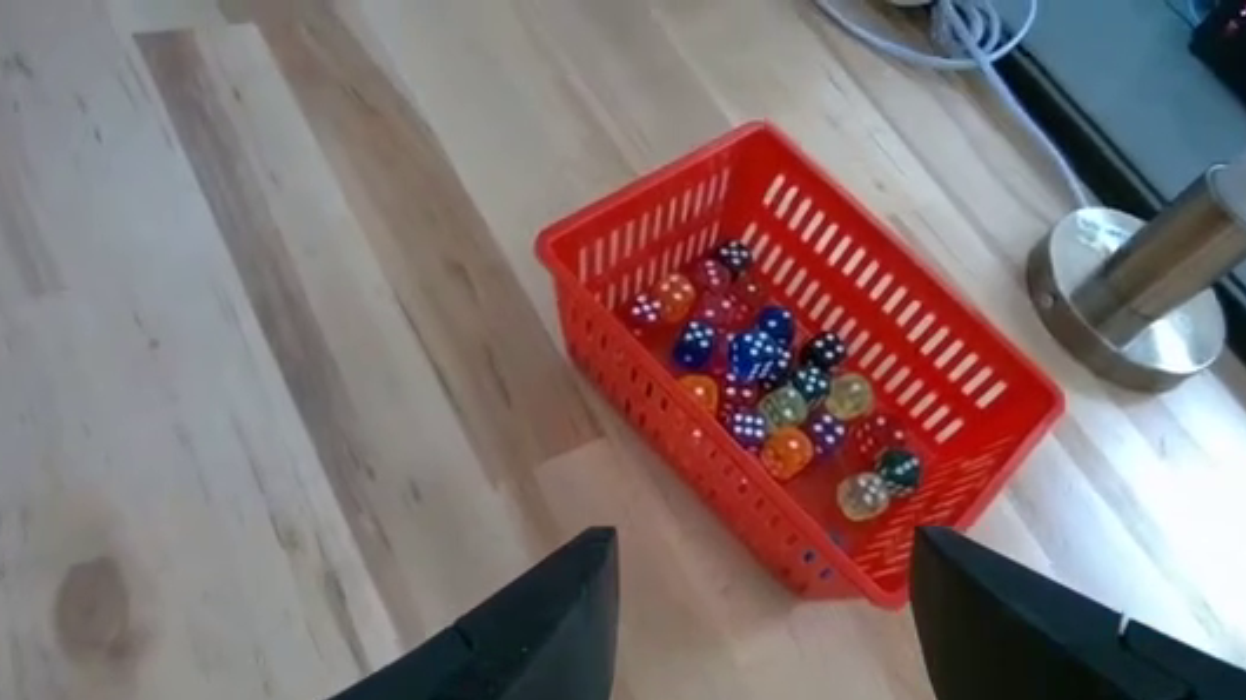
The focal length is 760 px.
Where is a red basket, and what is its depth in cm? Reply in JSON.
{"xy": [974, 400], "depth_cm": 28.0}
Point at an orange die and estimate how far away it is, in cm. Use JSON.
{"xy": [786, 449], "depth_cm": 27.2}
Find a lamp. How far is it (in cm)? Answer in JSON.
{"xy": [1124, 271], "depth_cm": 35.3}
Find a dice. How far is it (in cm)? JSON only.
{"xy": [821, 353], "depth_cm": 29.3}
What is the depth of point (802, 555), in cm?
23.0
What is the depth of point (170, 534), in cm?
21.6
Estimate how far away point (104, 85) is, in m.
0.28
